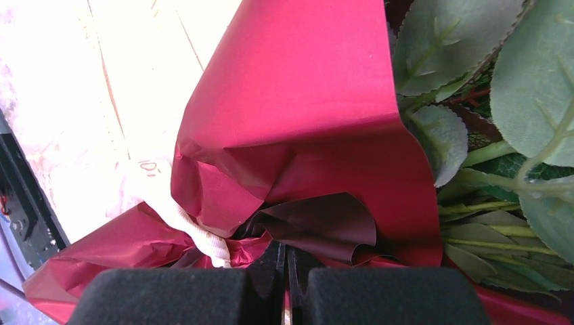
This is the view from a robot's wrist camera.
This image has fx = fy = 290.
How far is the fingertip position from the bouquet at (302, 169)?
0.074 meters
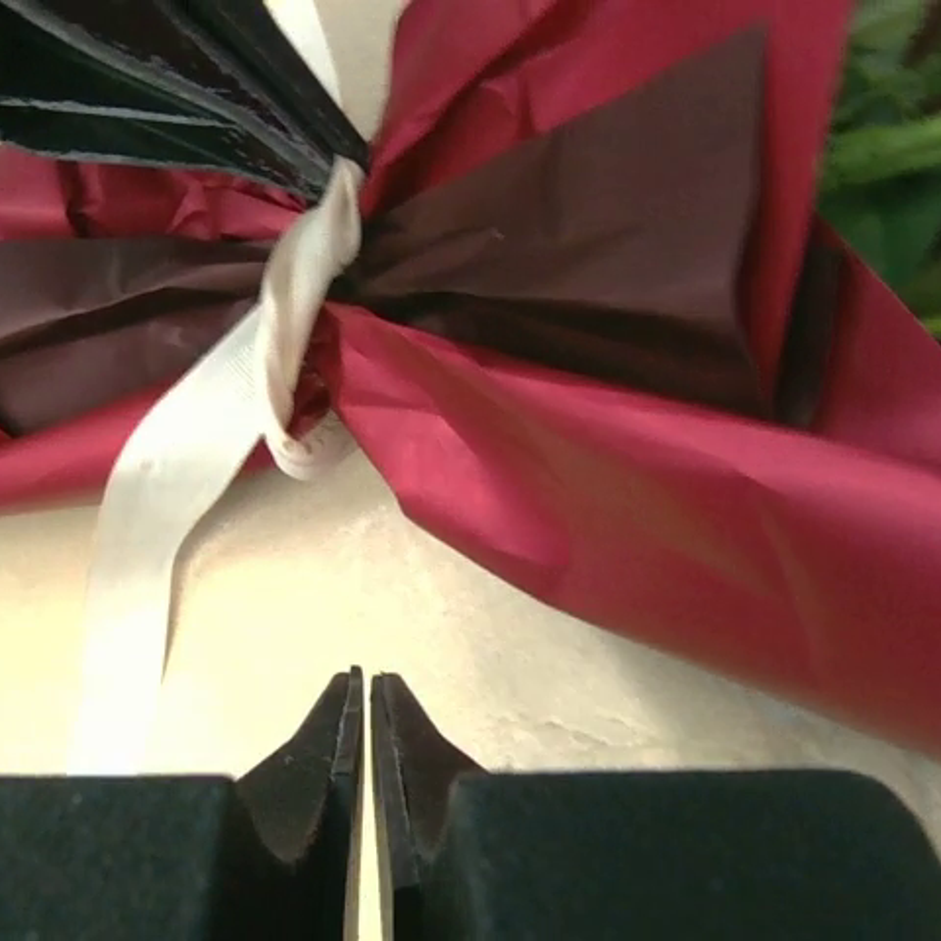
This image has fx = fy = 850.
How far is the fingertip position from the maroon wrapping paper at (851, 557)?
0.078 meters
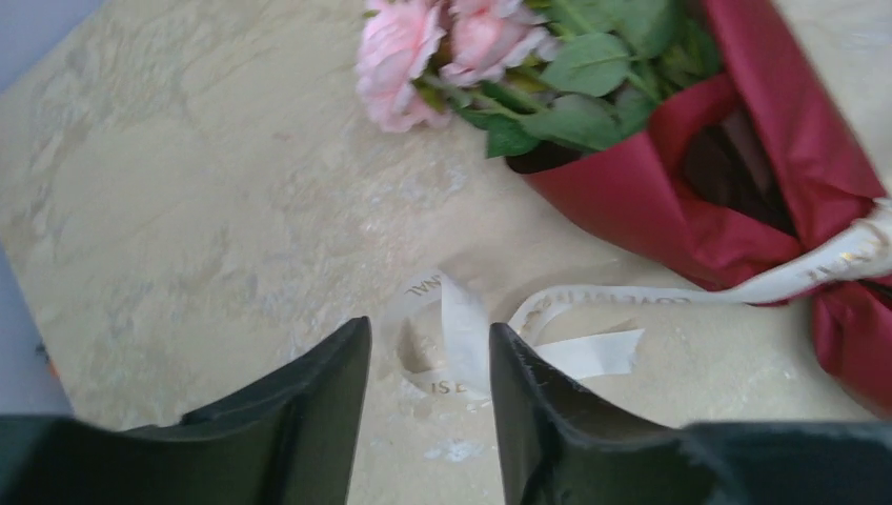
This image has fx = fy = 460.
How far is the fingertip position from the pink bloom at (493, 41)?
0.161 meters
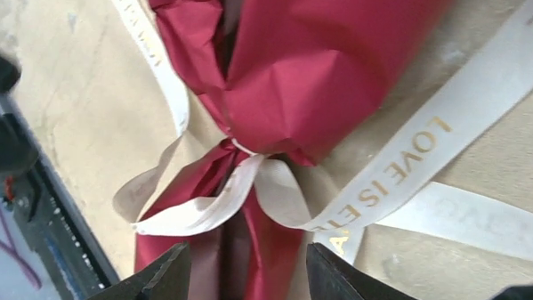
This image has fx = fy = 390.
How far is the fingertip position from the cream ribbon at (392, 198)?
0.086 meters
